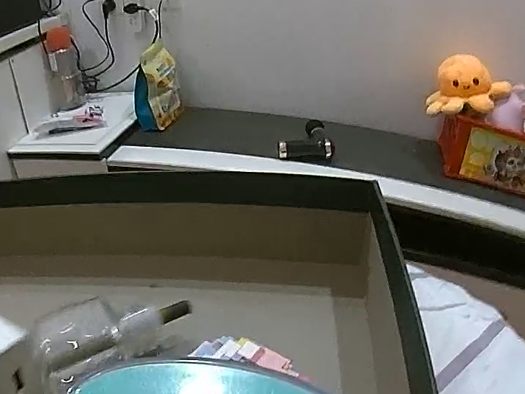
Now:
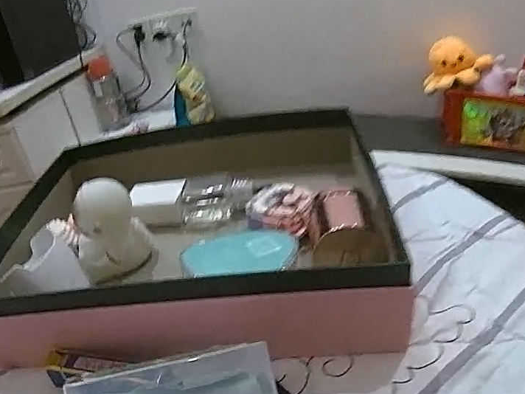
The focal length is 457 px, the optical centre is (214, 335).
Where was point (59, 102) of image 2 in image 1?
[6, 74]
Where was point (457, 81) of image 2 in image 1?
[467, 106]
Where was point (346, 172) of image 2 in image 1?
[353, 292]
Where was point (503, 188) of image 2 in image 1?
[503, 239]
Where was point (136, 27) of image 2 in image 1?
out of view
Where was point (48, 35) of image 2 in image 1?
out of view
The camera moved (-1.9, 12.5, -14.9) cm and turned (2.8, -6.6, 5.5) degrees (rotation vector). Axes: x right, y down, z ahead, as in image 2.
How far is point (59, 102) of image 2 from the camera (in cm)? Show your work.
Match in image 1: (6, 74)
Lens distortion: too large to triangulate
Estimated depth ≈ 119.3 cm
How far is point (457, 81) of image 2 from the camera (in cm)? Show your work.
Match in image 1: (467, 106)
Lens distortion: too large to triangulate
Estimated depth ≈ 91.7 cm
